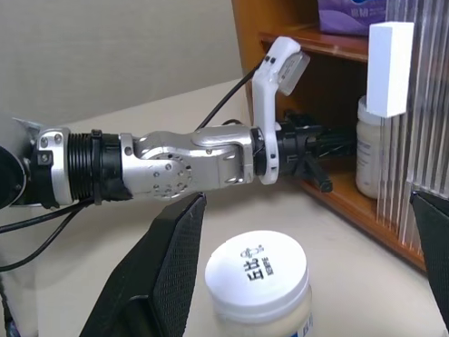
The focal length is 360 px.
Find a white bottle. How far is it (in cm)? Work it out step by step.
Position in the image: (257, 274)
Endpoints: (214, 306), (311, 291)
Size in the image = √((311 − 214)² + (306 − 291)²) = 98 px
Actual size ≈ 5.0 cm
Depth = focal length × actual size / size in the image = 360 × 5.0 / 98 = 18.4 cm
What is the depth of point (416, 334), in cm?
23.9
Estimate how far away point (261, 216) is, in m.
0.368
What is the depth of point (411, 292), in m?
0.270
